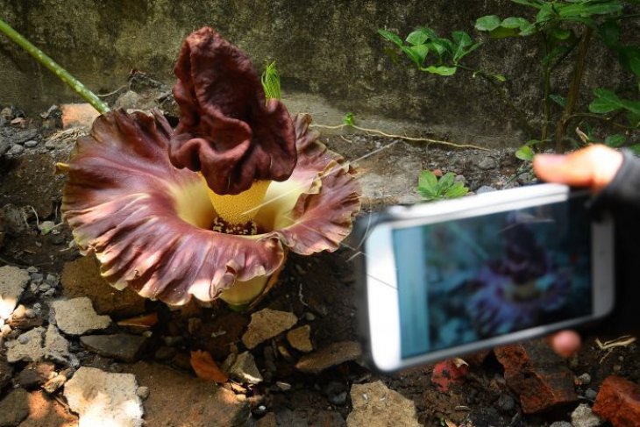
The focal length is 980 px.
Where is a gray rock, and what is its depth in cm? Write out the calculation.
Pixel: (117, 345)
Endpoints: (80, 341), (144, 348)
Size in the image = sqrt((144 - 80)^2 + (348 - 341)^2) = 64 px
Actual size ≈ 8.0 cm
Distance = focal length * actual size / size in the image = 980 * 8.0 / 64 = 122.5 cm
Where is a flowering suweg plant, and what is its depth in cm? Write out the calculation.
Pixel: (206, 185)
Endpoints: (64, 214), (348, 164)
Size in the image = sqrt((348 - 64)^2 + (214 - 164)^2) = 288 px
Actual size ≈ 34.6 cm
Distance = focal length * actual size / size in the image = 980 * 34.6 / 288 = 117.7 cm
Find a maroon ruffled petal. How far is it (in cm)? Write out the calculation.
Pixel: (152, 216)
Endpoints: (78, 144), (227, 286)
Size in the image = sqrt((227 - 78)^2 + (286 - 144)^2) = 206 px
Actual size ≈ 24.1 cm
Distance = focal length * actual size / size in the image = 980 * 24.1 / 206 = 114.7 cm
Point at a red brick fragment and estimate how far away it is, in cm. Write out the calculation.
Pixel: (536, 375)
Endpoints: (502, 346), (569, 402)
Size in the image = sqrt((569 - 502)^2 + (402 - 346)^2) = 87 px
Actual size ≈ 10.5 cm
Distance = focal length * actual size / size in the image = 980 * 10.5 / 87 = 118.3 cm
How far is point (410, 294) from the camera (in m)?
0.90
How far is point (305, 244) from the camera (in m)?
1.15
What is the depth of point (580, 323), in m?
0.94
